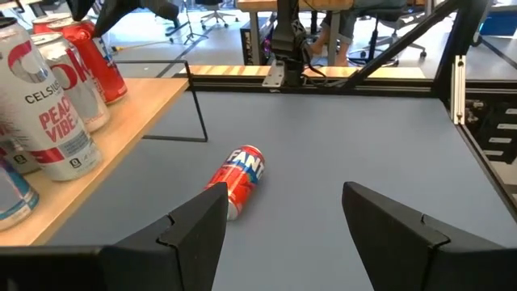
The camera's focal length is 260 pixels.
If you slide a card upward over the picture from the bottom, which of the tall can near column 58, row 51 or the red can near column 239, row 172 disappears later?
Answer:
the tall can
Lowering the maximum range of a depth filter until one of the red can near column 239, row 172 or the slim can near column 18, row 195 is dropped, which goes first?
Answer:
the red can
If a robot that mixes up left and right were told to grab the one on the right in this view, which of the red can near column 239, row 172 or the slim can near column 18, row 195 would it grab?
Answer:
the slim can
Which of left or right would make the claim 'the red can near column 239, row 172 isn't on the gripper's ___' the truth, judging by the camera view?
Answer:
right
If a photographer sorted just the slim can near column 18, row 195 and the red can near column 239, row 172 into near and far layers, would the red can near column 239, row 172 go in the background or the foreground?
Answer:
the background
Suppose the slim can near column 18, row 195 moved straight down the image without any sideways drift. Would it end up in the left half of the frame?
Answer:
yes
